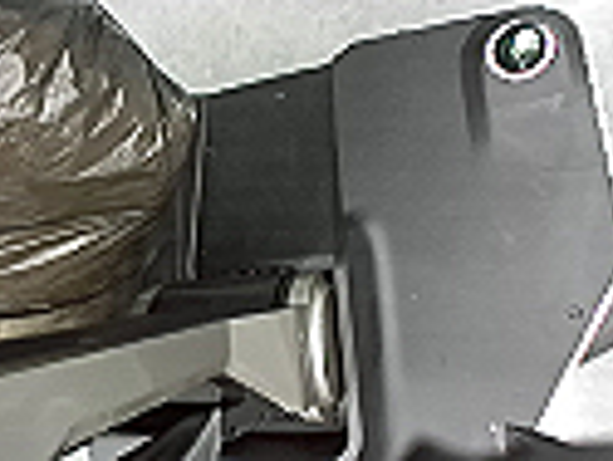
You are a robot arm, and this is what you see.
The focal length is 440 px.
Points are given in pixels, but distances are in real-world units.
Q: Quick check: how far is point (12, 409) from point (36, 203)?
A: ~163 mm.
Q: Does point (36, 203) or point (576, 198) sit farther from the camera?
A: Point (576, 198).
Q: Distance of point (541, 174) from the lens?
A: ~378 mm.
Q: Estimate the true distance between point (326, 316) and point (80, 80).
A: ~233 mm.
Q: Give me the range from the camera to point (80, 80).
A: ~266 mm.
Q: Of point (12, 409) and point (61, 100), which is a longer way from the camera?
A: Point (61, 100).
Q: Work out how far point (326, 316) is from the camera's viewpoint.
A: ~346 mm.
